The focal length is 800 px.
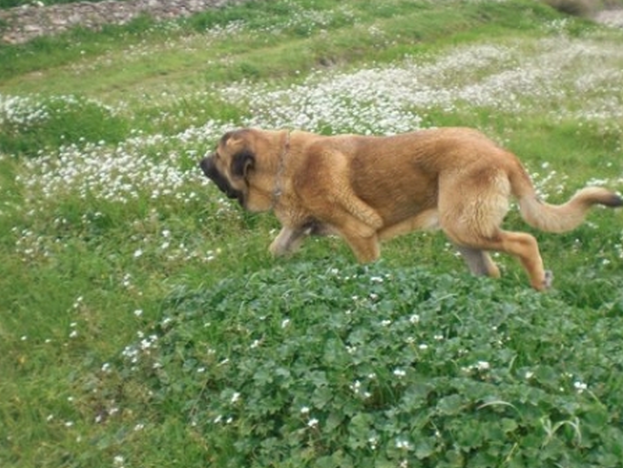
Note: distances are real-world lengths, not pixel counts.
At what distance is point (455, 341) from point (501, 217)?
5.13 feet

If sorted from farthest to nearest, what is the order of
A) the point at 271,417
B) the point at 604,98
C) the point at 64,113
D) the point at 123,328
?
the point at 604,98 → the point at 64,113 → the point at 123,328 → the point at 271,417

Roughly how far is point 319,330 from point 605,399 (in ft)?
5.52

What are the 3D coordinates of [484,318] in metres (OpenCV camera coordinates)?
(1.04, 0.51, 4.85)

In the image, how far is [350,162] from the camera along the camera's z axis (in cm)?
630

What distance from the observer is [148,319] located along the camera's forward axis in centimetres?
590

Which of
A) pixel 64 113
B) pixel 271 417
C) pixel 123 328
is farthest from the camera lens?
pixel 64 113

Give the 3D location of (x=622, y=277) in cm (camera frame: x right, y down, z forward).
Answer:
(243, 34, 627)

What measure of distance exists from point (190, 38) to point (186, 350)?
14.4 meters

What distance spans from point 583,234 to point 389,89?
608 cm

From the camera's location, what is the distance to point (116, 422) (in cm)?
497

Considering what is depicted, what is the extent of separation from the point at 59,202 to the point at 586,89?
9843mm

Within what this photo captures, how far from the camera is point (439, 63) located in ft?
52.9

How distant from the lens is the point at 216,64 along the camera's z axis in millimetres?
15444

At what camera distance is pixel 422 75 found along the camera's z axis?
14736mm

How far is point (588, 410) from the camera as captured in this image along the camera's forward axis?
390 centimetres

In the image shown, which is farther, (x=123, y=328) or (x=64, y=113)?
(x=64, y=113)

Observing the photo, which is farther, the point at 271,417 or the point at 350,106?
the point at 350,106

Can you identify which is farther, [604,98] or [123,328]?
[604,98]

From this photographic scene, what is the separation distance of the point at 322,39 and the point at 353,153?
12235 millimetres

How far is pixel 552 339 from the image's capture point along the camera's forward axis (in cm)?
464

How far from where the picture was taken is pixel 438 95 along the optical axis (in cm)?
1273

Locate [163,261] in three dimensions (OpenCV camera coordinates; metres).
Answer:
(-1.31, 0.24, 7.08)
